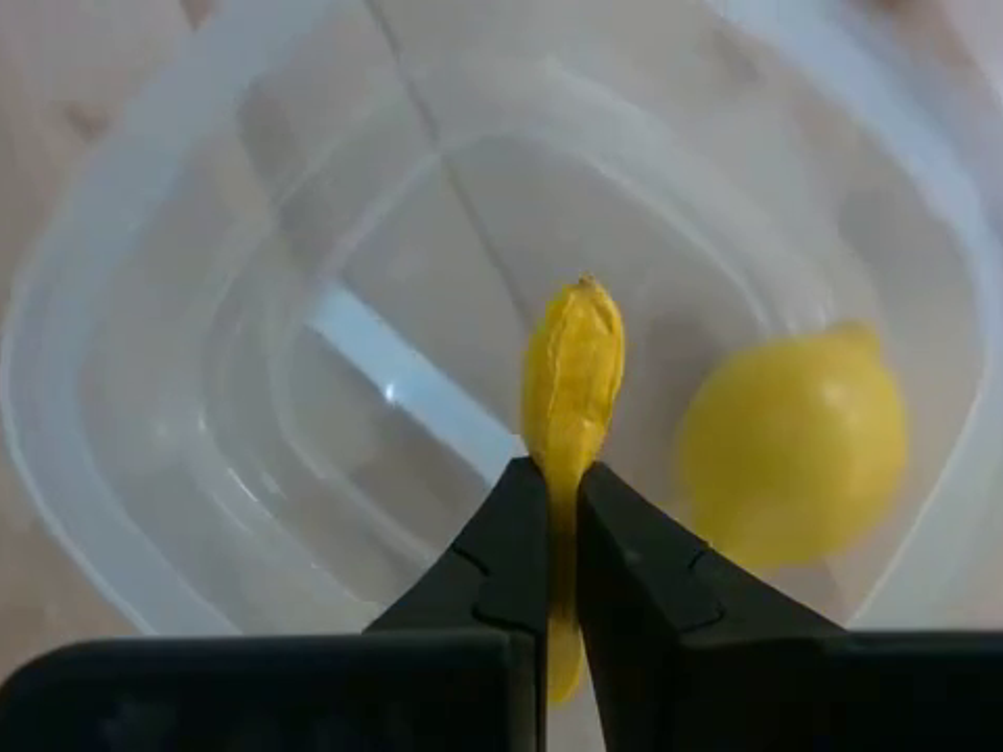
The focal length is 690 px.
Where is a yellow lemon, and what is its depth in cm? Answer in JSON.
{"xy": [792, 427], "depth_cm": 14.3}
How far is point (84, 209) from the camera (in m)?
0.168
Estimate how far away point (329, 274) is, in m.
0.170
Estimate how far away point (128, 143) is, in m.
0.170
